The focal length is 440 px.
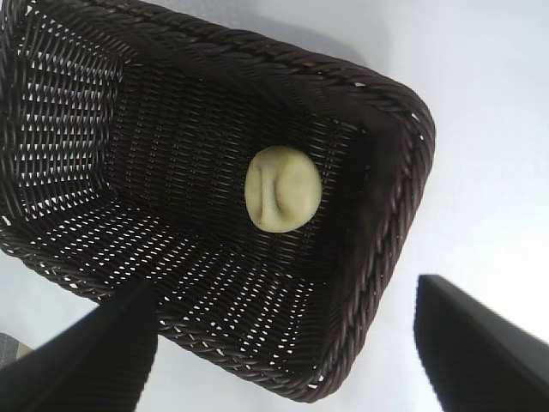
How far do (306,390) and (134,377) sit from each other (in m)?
0.160

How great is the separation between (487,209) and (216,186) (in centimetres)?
19.5

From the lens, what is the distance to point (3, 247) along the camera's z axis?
0.312 metres

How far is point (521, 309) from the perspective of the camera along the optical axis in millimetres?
297

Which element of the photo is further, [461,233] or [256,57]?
[461,233]

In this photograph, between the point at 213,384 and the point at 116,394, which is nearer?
the point at 116,394

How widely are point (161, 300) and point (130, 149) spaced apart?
0.452ft

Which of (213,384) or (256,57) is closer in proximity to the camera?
(256,57)

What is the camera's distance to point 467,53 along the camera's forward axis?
0.955 ft

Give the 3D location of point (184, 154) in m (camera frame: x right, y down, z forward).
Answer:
(-0.074, -0.033, 0.351)

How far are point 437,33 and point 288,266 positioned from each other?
0.194 meters

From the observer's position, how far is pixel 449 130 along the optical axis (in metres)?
0.298

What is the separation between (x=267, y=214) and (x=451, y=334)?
0.200 metres

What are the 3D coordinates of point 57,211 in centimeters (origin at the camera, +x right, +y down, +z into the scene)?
(-17.1, 1.2, 34.5)

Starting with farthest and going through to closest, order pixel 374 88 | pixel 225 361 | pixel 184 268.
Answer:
pixel 184 268 > pixel 225 361 > pixel 374 88

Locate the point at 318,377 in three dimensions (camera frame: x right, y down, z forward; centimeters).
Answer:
(2.2, 9.8, 24.0)

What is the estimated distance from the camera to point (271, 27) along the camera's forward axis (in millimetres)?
325

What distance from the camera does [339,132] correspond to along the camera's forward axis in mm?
316

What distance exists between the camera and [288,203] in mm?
288

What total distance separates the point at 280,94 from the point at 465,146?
129 millimetres

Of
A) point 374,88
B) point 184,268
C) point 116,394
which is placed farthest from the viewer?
point 184,268

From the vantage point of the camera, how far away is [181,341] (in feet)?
0.904

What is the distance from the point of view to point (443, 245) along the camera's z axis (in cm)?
30.6
